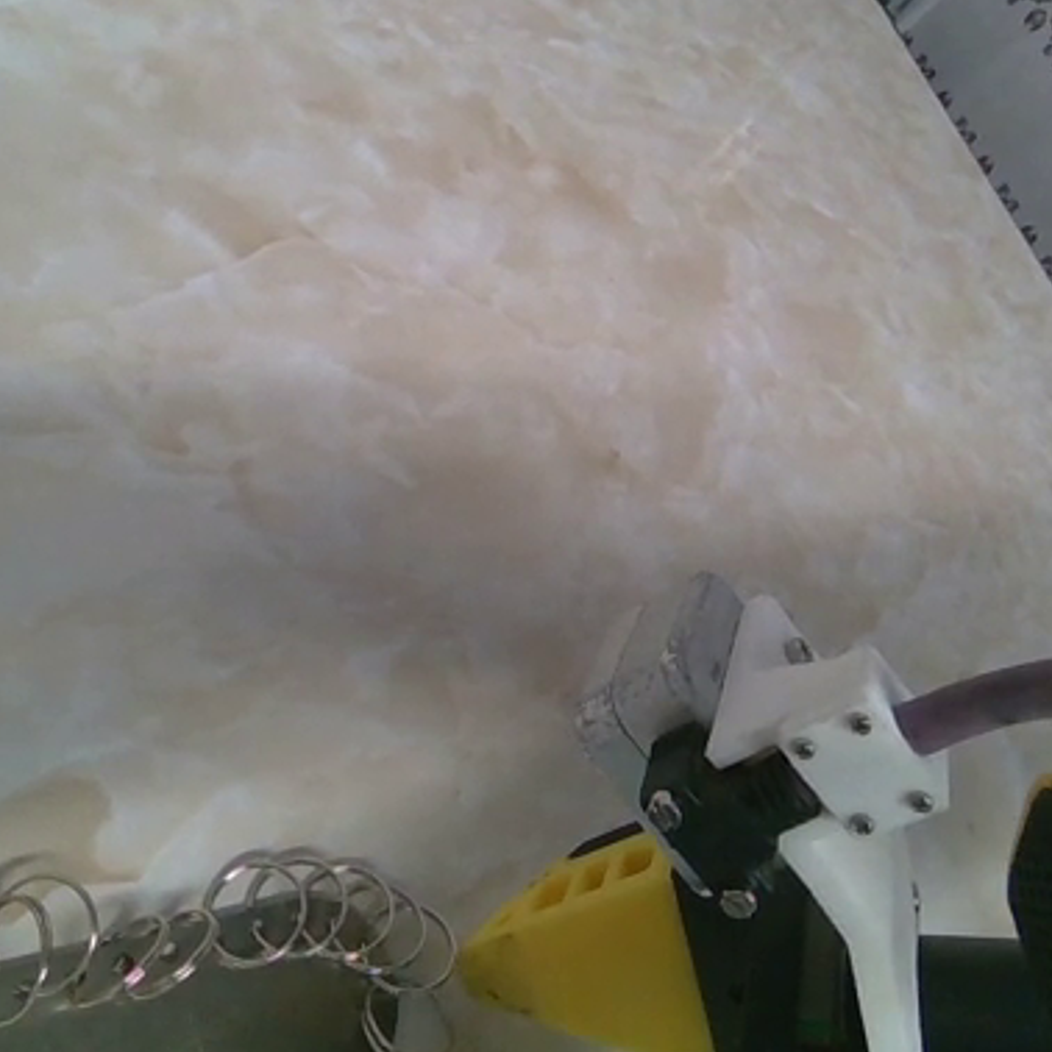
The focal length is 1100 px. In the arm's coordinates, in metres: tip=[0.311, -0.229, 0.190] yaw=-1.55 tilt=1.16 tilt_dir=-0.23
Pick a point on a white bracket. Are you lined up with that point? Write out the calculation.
White bracket: pixel (827, 750)
Spot straight below the gripper: (31, 1041)
Gap right in the picture: about 0.069 m
Gap up in the picture: about 0.026 m
Picture right, in the arm's axes = (cos(yaw), sin(yaw)) = (cos(-1.55), sin(-1.55)) = (0.021, -1.000)
Picture up, in the arm's axes = (-sin(yaw), cos(yaw)) = (1.000, 0.021)
Move = gap right * picture right + gap up * picture up = 0.069 * (0.021, -1.000) + 0.026 * (1.000, 0.021) = (0.027, -0.068) m
Goal = tip + move = (0.311, -0.229) + (0.027, -0.068) = (0.338, -0.297) m
Length of the move = sqrt(0.027^2 + (-0.068)^2) = 0.073 m
Lined up (within 0.02 m)? 0.073 >= 0.02, so no
